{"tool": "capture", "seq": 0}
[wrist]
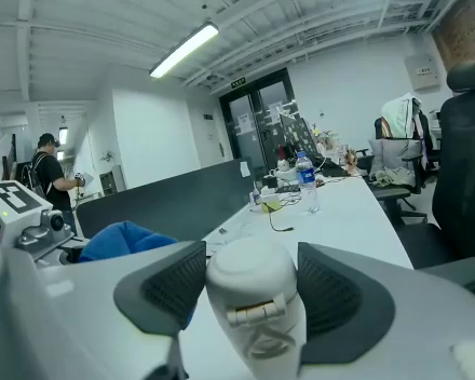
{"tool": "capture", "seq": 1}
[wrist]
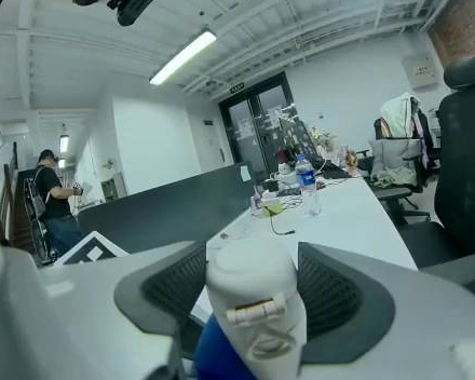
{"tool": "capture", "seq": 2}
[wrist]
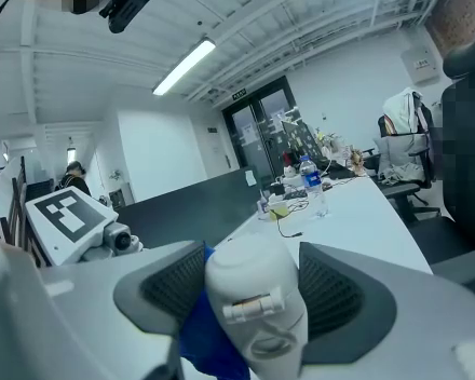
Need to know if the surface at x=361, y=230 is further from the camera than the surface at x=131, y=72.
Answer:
No.
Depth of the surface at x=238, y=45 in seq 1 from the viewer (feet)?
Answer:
The image puts the surface at x=238, y=45 in seq 1 at a depth of 6.9 feet.
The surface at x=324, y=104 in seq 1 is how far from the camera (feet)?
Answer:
In camera coordinates, the surface at x=324, y=104 in seq 1 has a depth of 8.7 feet.
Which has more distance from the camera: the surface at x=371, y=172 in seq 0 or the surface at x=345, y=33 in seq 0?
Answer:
Of the surface at x=345, y=33 in seq 0 and the surface at x=371, y=172 in seq 0, the one sitting further away is the surface at x=345, y=33 in seq 0.
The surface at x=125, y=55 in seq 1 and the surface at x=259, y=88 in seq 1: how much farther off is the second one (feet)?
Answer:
Along the optical axis, the surface at x=259, y=88 in seq 1 lies beyond the surface at x=125, y=55 in seq 1 by 5.6 feet.
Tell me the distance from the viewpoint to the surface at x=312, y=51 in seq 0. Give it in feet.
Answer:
Measured from the camera, the surface at x=312, y=51 in seq 0 is 7.1 feet away.
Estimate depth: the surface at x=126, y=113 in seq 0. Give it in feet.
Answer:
Seen from the camera, the surface at x=126, y=113 in seq 0 lies at a depth of 6.7 feet.
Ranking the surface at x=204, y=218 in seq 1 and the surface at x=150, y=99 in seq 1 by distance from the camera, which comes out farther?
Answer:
Out of the surface at x=204, y=218 in seq 1 and the surface at x=150, y=99 in seq 1, the one further from the camera is the surface at x=150, y=99 in seq 1.
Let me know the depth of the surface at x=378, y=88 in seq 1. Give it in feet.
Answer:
Measured from the camera, the surface at x=378, y=88 in seq 1 is 6.6 feet away.
